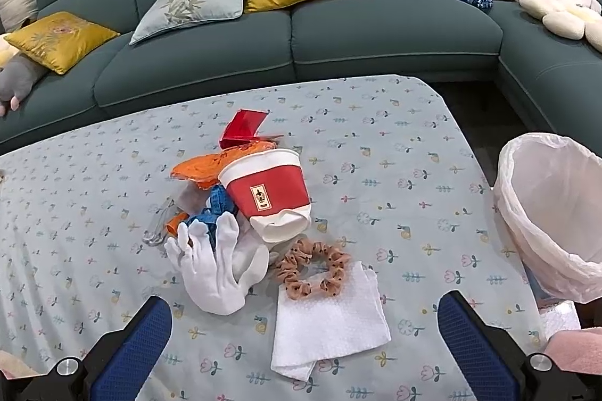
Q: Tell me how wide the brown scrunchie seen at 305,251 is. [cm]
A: 7.0 centimeters.
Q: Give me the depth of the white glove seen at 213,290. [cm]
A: 31.1 centimeters.
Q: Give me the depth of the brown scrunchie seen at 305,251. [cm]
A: 35.5 centimeters.
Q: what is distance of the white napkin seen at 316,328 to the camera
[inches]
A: 11.9 inches.
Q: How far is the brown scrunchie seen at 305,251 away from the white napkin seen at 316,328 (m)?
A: 0.087 meters.
